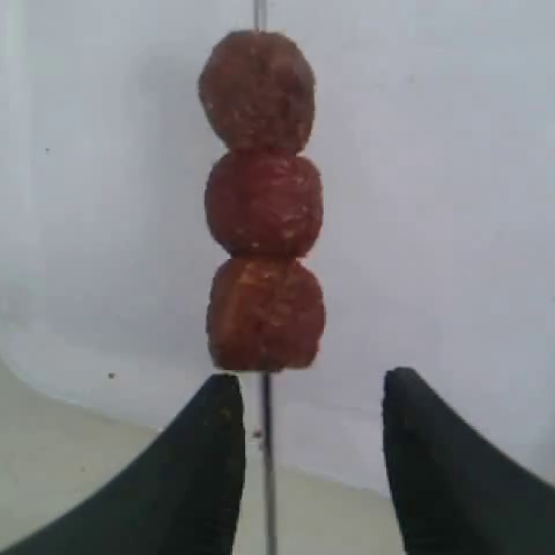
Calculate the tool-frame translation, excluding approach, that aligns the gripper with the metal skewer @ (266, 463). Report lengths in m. It's 0.012 meters to the left and 0.046 meters down in the gripper's frame.
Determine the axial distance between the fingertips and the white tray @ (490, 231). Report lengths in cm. 2.6 centimeters.
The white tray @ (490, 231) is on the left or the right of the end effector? That's right.
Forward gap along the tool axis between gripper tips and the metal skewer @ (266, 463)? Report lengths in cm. About 4.0 centimeters, forward only.
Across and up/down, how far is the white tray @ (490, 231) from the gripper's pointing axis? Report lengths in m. In the gripper frame, pointing the fingers straight at the white tray @ (490, 231) calls for a shift of 0.043 meters to the right and 0.032 meters up.
